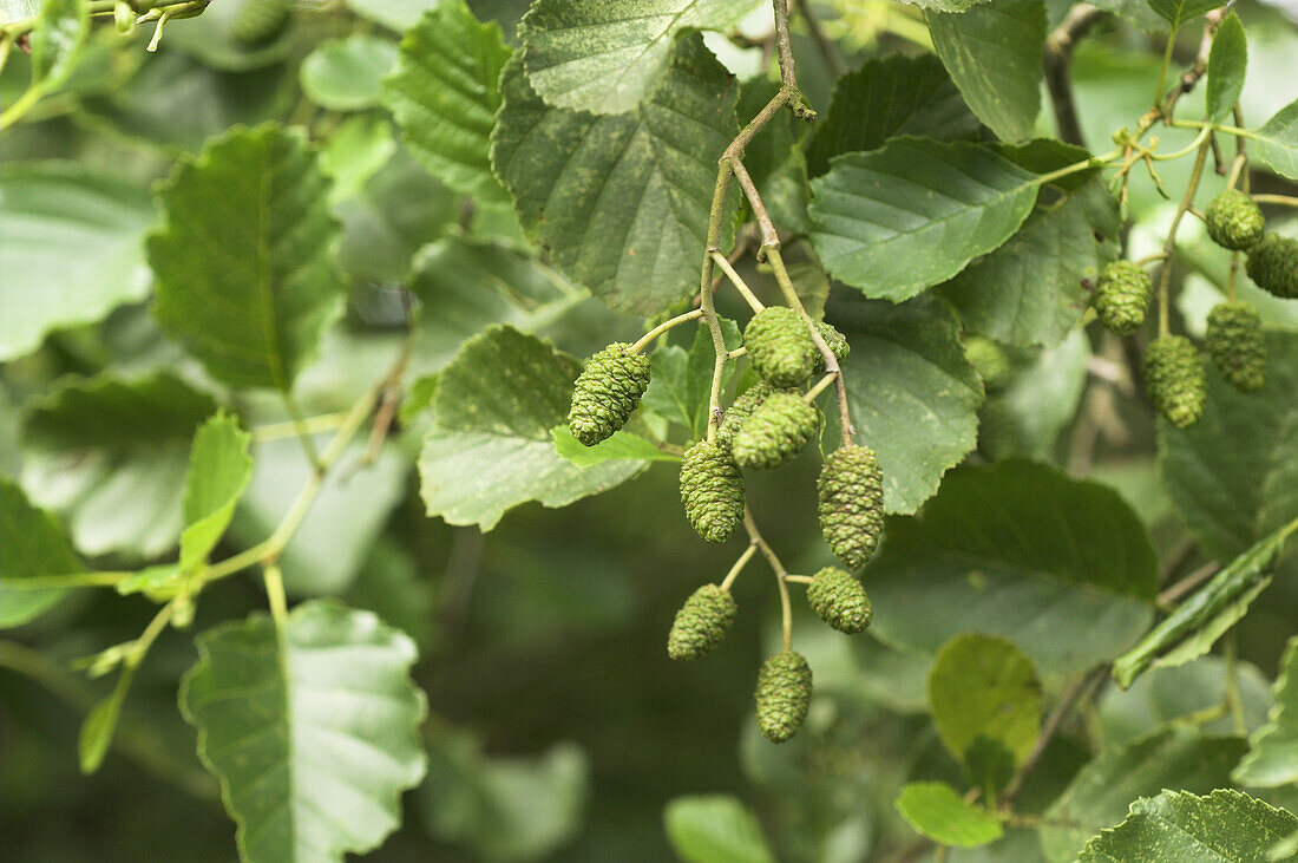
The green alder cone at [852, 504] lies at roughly 22.5 cm from the camera.
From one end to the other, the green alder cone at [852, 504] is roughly 2.0 cm.
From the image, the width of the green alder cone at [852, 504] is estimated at 1.1 cm.
